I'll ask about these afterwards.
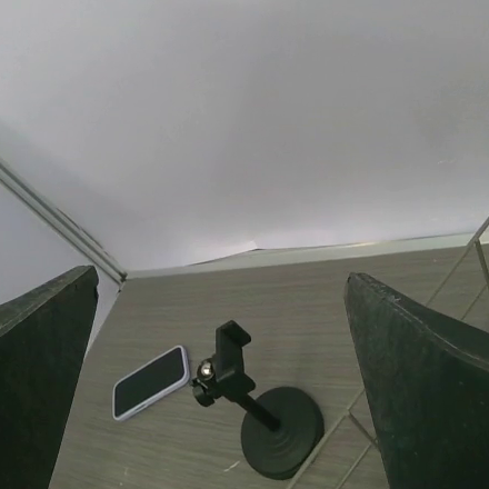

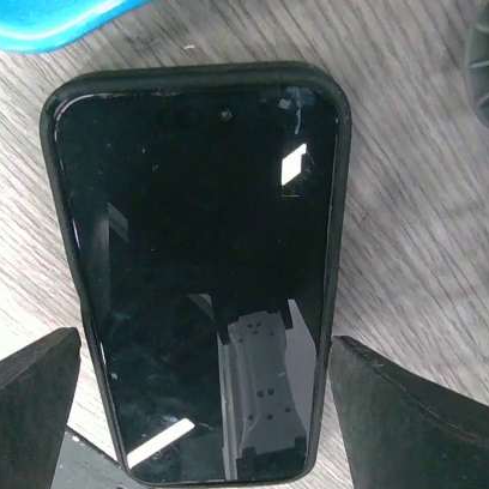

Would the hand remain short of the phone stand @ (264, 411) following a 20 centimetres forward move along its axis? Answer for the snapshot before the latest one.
No
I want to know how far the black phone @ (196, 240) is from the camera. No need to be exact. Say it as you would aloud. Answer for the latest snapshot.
Thirteen centimetres
